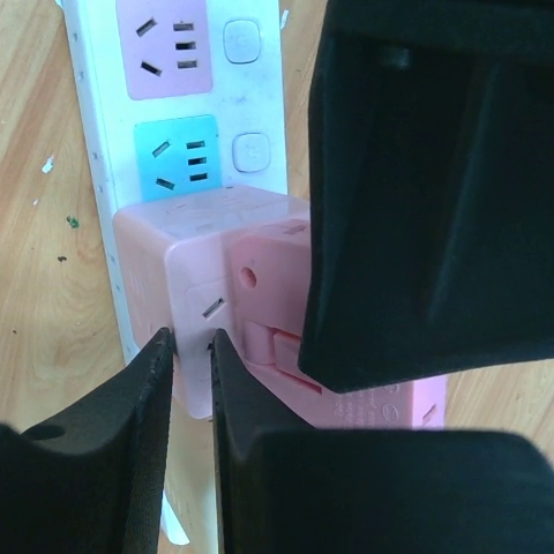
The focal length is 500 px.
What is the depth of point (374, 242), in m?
0.088
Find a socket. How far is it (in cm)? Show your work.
Pixel: (177, 143)
Endpoints: (138, 162), (218, 152)
Size in the image = sqrt((218 - 138)^2 + (162 - 152)^2) = 81 px
True size ≈ 3.2 cm
Depth = focal length * true size / size in the image = 500 * 3.2 / 81 = 19.8 cm
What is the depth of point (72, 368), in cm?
22.7
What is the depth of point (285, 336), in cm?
13.7
